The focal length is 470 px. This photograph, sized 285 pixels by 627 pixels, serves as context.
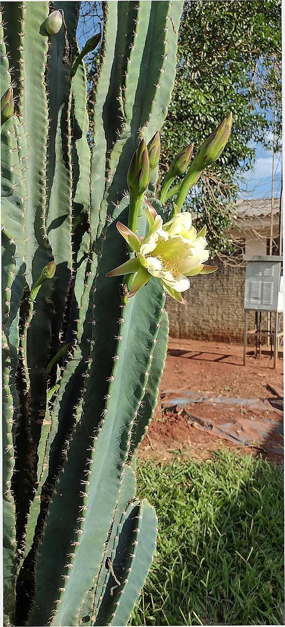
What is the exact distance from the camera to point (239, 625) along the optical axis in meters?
1.12

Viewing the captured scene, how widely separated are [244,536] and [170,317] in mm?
2628

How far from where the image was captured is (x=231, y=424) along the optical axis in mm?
2318

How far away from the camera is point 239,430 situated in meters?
2.26

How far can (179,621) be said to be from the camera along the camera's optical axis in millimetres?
1133

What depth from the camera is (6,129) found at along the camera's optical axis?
61cm

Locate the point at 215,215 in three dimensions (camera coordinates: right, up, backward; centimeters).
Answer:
(40, 53, -254)

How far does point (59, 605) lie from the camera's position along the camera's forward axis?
641 mm

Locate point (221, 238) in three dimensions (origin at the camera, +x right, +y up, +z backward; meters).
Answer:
(0.44, 0.41, -2.57)

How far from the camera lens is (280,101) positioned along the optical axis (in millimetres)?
2414

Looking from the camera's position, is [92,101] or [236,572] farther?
[92,101]

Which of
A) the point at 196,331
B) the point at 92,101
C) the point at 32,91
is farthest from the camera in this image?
the point at 196,331

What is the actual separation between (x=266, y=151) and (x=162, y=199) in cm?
213

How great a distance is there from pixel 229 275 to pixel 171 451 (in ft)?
7.14

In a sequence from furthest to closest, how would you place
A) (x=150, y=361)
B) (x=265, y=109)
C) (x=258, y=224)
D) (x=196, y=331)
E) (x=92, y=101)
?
(x=196, y=331) > (x=258, y=224) > (x=265, y=109) > (x=92, y=101) > (x=150, y=361)

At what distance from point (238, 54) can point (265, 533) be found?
2008 mm

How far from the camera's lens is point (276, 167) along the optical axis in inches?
104

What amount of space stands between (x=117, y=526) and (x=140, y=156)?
1.88 feet

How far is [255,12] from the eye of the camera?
2059mm

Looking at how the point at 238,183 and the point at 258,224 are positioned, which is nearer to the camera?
the point at 238,183

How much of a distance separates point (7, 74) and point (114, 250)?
29 cm

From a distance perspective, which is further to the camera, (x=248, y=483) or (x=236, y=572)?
(x=248, y=483)

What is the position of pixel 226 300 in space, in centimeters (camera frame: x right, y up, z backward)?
(70, 11, -390)
